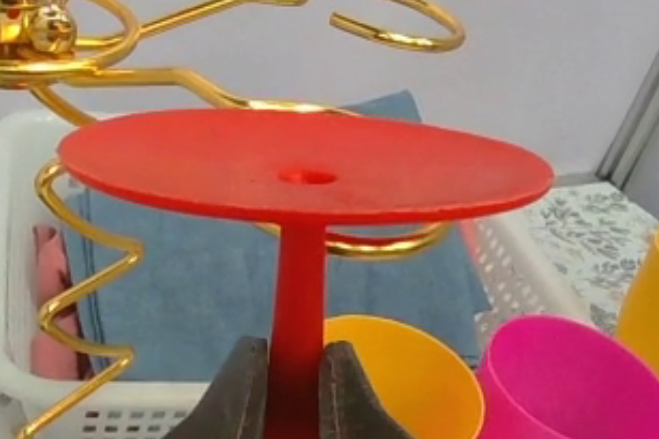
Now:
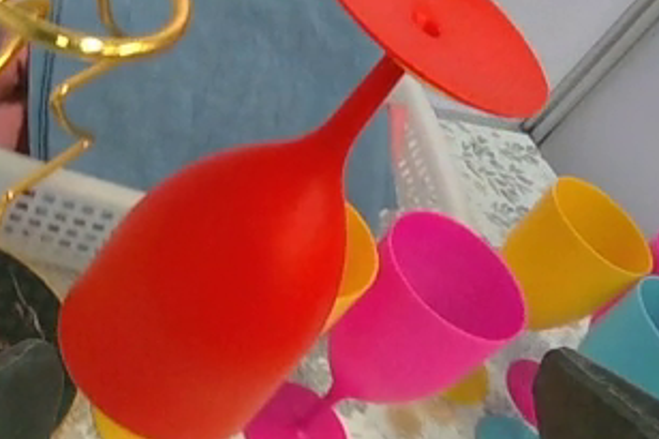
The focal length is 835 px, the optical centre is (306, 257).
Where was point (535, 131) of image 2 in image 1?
[615, 174]
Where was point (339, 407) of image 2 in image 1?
out of view
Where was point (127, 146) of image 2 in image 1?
[189, 327]
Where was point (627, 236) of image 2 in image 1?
out of view
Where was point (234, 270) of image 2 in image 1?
out of view
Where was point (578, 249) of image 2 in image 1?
out of view
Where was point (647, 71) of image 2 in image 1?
out of view
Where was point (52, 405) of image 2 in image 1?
on the gripper
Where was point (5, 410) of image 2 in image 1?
on the gripper
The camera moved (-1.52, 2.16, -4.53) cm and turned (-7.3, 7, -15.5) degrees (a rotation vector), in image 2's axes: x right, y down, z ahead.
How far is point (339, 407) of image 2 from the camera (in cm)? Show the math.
In image 1: out of view, so can't triangulate
Estimated depth ~ 55.1 cm
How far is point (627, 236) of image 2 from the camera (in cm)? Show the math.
In image 1: out of view, so can't triangulate
Estimated depth ~ 56.5 cm
